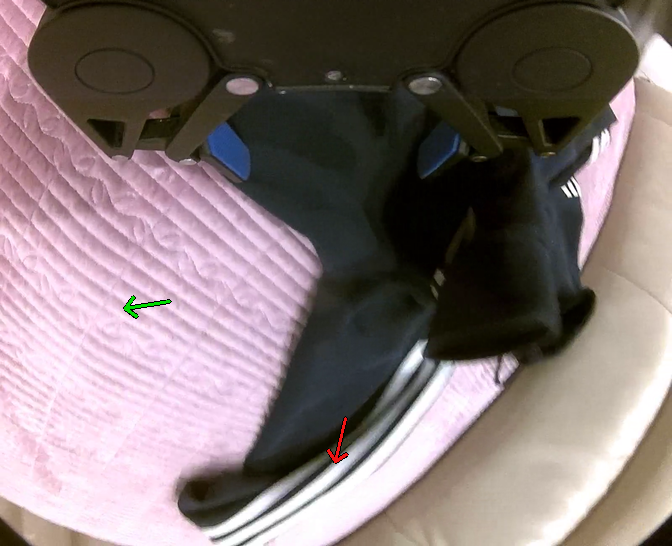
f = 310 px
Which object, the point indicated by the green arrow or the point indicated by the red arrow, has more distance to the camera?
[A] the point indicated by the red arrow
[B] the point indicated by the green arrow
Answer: A
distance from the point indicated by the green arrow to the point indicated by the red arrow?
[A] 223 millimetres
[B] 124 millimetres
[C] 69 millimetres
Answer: A
